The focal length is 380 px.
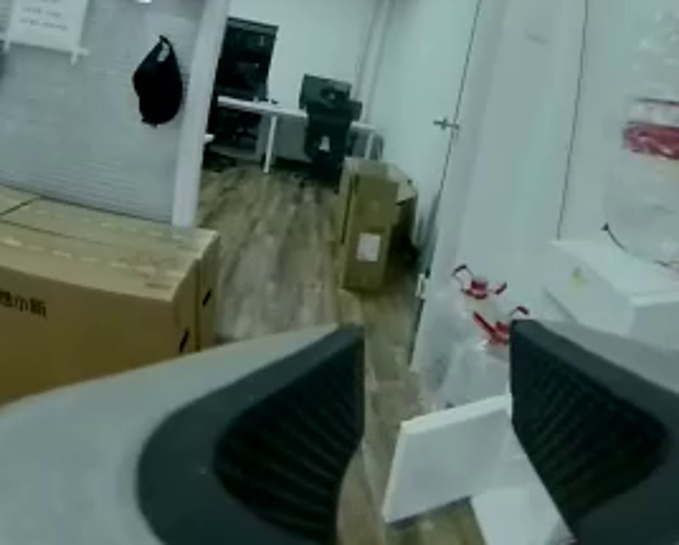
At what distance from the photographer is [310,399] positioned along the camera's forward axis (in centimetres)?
10.4

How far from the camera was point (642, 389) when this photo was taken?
0.062 meters

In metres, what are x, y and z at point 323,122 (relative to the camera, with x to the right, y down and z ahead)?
(-0.223, -1.549, 3.899)

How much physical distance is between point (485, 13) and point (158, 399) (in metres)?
1.414

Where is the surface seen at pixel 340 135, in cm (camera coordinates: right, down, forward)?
(-2.7, -143.8, 396.4)

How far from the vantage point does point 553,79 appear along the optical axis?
41.64 inches

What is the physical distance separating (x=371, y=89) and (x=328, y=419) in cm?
479.9

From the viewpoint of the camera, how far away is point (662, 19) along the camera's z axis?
385 mm

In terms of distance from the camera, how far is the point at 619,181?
1.841 feet

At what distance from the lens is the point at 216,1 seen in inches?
39.64

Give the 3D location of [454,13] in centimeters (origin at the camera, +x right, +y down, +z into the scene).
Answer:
(73.3, -175.5, 212.7)

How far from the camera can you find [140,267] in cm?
102.1

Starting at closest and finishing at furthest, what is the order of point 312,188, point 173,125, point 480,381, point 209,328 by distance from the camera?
point 480,381 → point 173,125 → point 209,328 → point 312,188

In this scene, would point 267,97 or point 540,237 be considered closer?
point 540,237

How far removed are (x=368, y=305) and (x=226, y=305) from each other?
2.368ft

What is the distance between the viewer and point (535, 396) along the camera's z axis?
0.101 metres

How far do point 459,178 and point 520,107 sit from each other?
13.86 inches

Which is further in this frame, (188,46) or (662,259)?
(188,46)

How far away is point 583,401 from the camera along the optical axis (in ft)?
0.248

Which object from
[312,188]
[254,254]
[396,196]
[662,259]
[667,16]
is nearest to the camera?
[667,16]

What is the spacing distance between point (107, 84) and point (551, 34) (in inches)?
61.72

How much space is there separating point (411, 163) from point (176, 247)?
219.8 cm

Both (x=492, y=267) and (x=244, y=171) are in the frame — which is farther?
(x=244, y=171)
